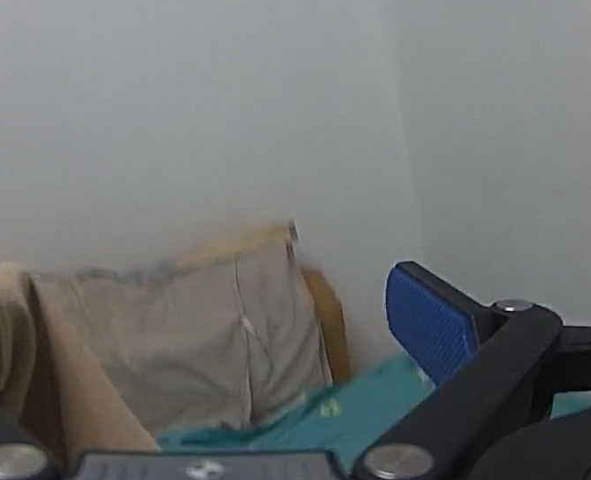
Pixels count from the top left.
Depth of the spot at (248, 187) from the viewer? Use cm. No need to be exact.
136
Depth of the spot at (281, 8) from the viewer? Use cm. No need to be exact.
133
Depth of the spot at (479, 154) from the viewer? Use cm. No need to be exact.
120
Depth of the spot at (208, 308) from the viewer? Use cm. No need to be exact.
120
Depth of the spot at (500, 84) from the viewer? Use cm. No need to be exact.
107
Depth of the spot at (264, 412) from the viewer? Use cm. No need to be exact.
116
